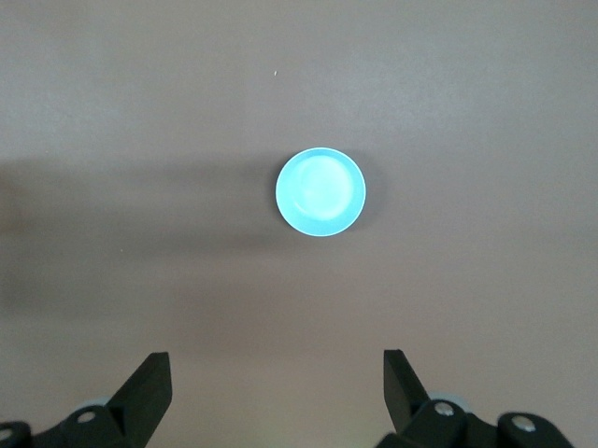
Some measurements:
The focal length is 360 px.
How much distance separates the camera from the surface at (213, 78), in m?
0.493 m, roughly.
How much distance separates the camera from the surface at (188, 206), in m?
0.541 m, roughly.
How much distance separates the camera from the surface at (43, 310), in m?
0.604 m, roughly.
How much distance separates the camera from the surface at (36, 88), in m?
0.513 m, roughly.
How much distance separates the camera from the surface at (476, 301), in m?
0.544 m, roughly.
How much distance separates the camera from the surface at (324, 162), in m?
0.502 m, roughly.
